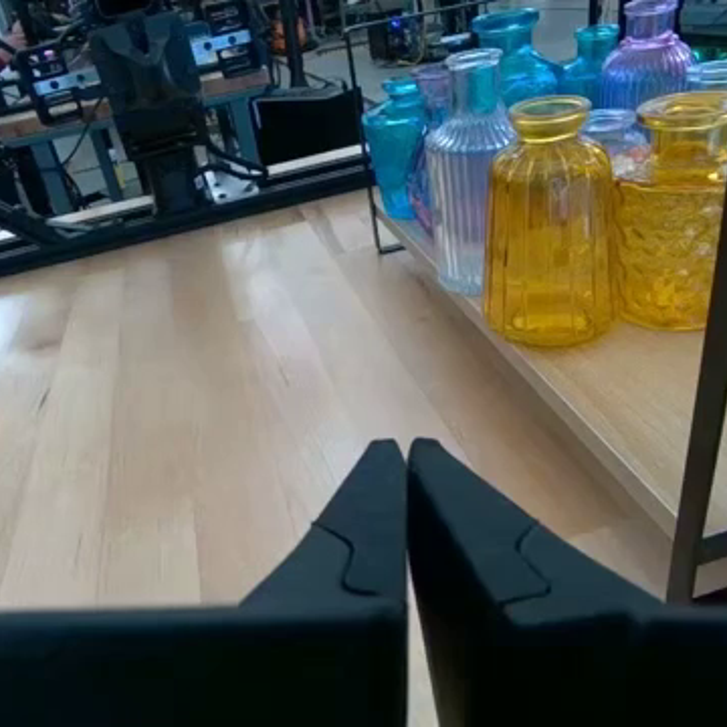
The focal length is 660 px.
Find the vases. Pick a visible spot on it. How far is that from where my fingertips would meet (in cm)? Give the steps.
Where the fingertips would meet: at (399, 476), depth ≈ 10.9 cm
Vases: at (576, 182), depth ≈ 28.9 cm
Ahead = object depth − fingertip depth = 28.9 − 10.9 = 18.0 cm
Right of the fingertips ≈ 9.6 cm
Down from the fingertips ≈ -9.9 cm
Distance = √(ahead² + right² + down²) = √(18.0² + 9.6² + (-9.9)²) = 22.7 cm
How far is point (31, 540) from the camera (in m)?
0.337
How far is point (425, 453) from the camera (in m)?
0.097
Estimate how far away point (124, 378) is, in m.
0.463
